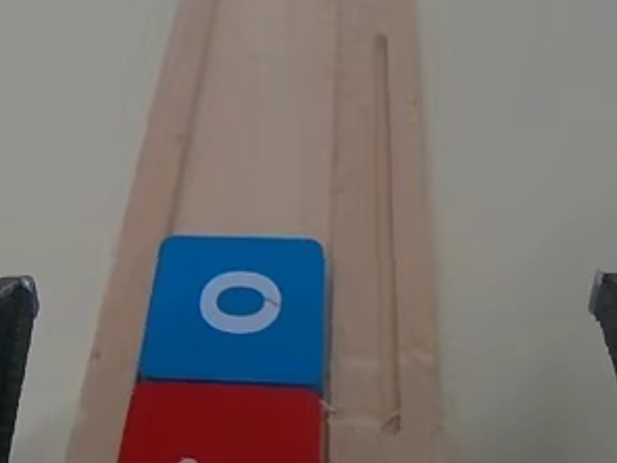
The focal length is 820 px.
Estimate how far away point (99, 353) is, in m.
0.144
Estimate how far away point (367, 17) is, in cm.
20.4
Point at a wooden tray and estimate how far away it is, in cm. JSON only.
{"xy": [284, 122], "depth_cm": 18.1}
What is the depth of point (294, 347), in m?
0.128
